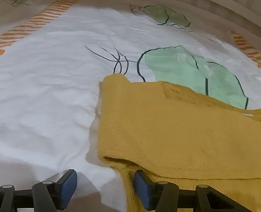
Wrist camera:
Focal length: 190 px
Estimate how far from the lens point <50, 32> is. Approximately 39cm
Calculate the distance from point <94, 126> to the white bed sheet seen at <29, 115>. Approximately 7cm
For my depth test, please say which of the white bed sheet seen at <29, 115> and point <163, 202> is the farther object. The white bed sheet seen at <29, 115>
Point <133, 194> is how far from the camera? Approximately 13cm
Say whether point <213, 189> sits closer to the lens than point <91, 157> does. Yes
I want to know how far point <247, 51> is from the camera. Approximately 70cm
